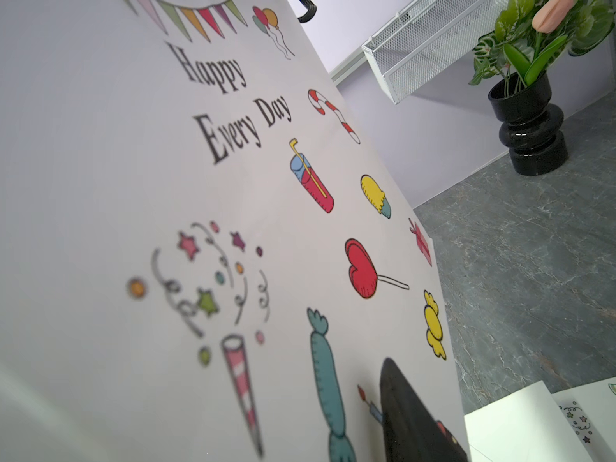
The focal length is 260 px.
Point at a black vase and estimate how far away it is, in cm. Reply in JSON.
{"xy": [532, 135], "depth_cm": 50.2}
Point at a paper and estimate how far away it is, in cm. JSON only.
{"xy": [285, 249], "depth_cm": 9.1}
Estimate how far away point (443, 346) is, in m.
0.154
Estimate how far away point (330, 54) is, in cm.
60.3
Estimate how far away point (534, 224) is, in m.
0.479
